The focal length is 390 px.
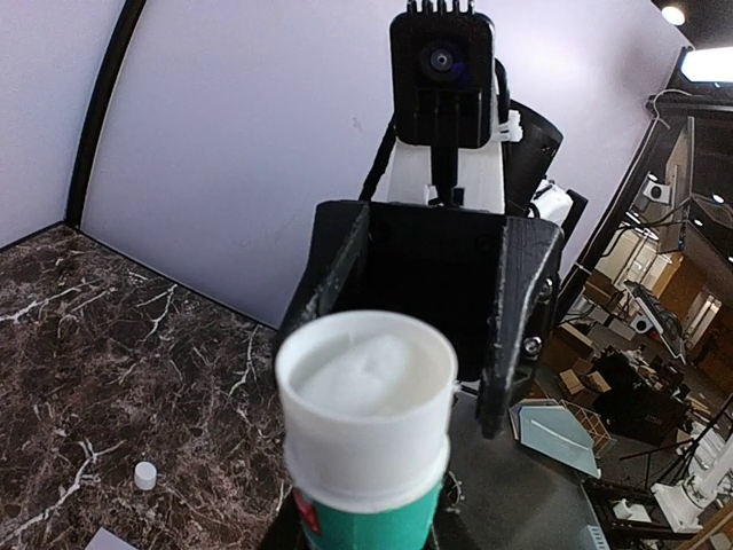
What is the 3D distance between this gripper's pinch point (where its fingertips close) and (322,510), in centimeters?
5.1

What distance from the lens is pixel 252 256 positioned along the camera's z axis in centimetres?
73.5

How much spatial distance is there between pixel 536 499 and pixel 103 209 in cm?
89.2

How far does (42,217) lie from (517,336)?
86.3 centimetres

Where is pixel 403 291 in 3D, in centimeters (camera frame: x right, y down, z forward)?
(1.9, 0.6, 15.8)

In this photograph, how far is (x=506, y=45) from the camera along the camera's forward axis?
1.859 ft

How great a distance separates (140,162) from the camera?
2.225 ft

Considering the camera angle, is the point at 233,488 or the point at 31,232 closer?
the point at 233,488

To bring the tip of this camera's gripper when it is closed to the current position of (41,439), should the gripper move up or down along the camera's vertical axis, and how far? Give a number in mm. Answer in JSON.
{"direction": "down", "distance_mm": 121}

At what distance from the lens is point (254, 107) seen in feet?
2.08

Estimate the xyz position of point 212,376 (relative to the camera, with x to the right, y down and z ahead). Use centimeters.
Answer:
(-21.0, 14.5, 53.4)

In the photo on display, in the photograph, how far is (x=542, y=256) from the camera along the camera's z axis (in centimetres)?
11.1

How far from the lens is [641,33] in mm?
520

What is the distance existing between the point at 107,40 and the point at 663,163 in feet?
3.65

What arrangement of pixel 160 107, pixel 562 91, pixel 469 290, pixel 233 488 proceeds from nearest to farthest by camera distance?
pixel 469 290 → pixel 233 488 → pixel 562 91 → pixel 160 107

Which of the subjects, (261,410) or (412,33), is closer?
(412,33)

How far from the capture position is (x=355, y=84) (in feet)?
2.01

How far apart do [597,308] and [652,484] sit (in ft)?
9.13

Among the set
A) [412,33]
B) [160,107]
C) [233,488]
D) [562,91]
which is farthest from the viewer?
[160,107]

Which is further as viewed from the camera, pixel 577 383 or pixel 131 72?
pixel 577 383

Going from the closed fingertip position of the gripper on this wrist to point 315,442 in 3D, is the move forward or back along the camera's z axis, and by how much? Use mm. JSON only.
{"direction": "back", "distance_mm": 50}

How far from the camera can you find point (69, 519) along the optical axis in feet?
0.83

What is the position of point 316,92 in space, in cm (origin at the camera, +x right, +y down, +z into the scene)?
(-6.9, -31.4, 62.0)

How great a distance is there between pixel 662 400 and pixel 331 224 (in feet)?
12.76

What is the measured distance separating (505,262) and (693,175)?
0.62m

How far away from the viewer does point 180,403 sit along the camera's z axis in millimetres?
460

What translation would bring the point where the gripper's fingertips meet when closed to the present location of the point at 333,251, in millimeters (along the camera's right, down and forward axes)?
(-9, -62, 26)
